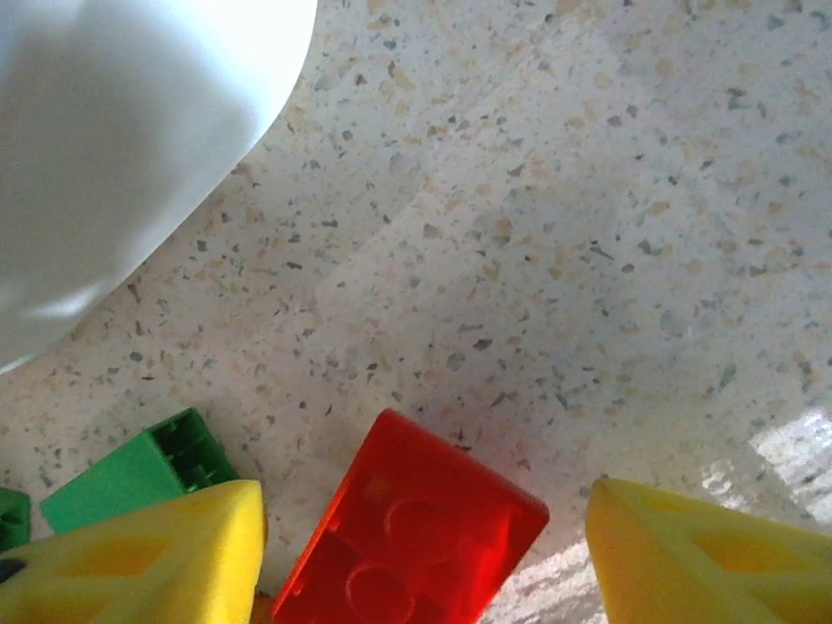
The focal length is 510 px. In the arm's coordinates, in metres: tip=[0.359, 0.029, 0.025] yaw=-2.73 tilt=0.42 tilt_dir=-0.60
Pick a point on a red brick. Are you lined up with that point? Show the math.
Red brick: at (411, 547)
Spot straight below the gripper: (425, 506)
Error right in the image ~ 0.000 m
Error up in the image ~ -0.003 m
Image right, in the arm's axes = (cos(yaw), sin(yaw)) = (cos(-2.73), sin(-2.73)) = (-0.916, -0.400)
Image up, in the arm's axes = (-sin(yaw), cos(yaw)) = (0.400, -0.916)
Move = error right * image right + error up * image up = 0.000 * (-0.916, -0.400) + (-0.003) * (0.400, -0.916) = (-0.001, 0.003) m
New position = tip + move = (0.359, 0.029) + (-0.001, 0.003) = (0.358, 0.032) m
Distance to move = sqrt((-0.001)**2 + 0.003**2) = 0.003 m
Lined up (within 0.02 m)? 0.003 < 0.02, so yes
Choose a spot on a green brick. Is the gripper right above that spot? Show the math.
Green brick: at (142, 475)
Spot straight below the gripper: (425, 506)
Error right in the image ~ -0.060 m
Error up in the image ~ 0.000 m
Image right, in the arm's axes = (cos(yaw), sin(yaw)) = (cos(-2.73), sin(-2.73)) = (-0.916, -0.400)
Image up, in the arm's axes = (-sin(yaw), cos(yaw)) = (0.400, -0.916)
Move = error right * image right + error up * image up = -0.060 * (-0.916, -0.400) + 0.000 * (0.400, -0.916) = (0.055, 0.024) m
New position = tip + move = (0.359, 0.029) + (0.055, 0.024) = (0.414, 0.053) m
Distance to move = sqrt(0.055**2 + 0.024**2) = 0.060 m
Lined up (within 0.02 m)? 0.060 >= 0.02, so no
